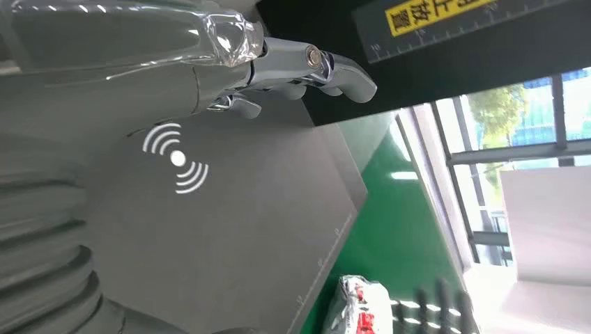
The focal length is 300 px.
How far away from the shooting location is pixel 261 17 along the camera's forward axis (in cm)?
25.4
